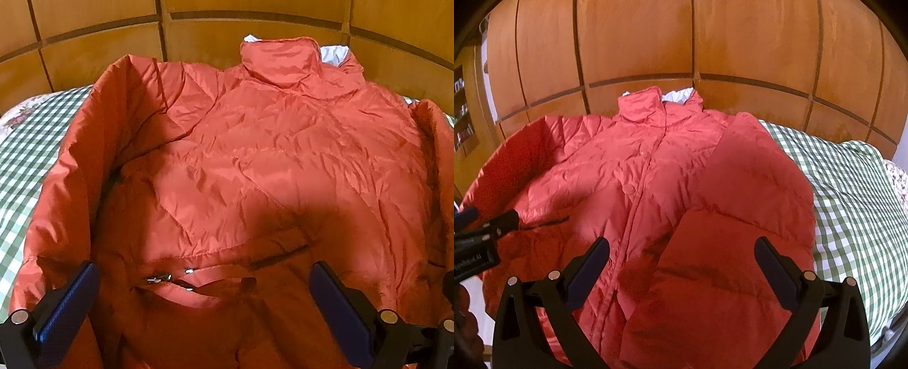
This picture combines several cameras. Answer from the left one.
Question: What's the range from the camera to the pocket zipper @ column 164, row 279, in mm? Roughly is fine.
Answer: 161 millimeters

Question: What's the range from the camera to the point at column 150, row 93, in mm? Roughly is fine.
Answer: 343 millimeters

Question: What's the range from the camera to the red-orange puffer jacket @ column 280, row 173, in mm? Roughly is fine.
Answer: 233 millimeters

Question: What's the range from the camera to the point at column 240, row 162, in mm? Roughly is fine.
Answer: 254 millimeters

